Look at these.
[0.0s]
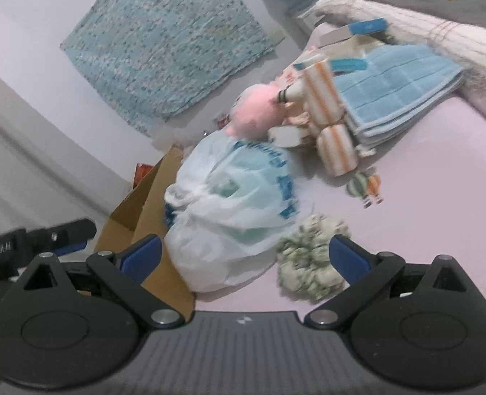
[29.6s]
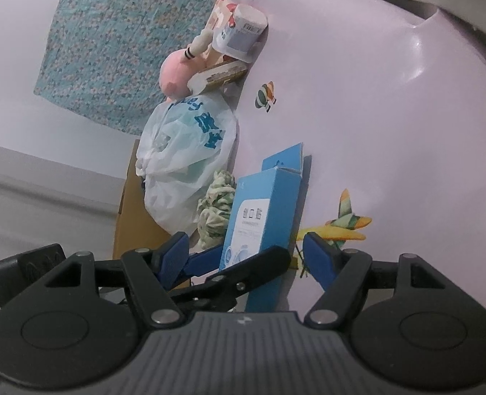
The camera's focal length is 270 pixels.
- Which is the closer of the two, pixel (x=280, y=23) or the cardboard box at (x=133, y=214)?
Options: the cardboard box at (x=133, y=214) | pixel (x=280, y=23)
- pixel (x=280, y=23)
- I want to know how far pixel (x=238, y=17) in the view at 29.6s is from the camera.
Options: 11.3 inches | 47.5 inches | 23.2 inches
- 11.3 inches
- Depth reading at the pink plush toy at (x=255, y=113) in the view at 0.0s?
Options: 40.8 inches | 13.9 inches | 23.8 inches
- 13.9 inches
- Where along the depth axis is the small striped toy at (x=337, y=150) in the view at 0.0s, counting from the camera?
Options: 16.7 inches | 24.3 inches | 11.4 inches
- 11.4 inches
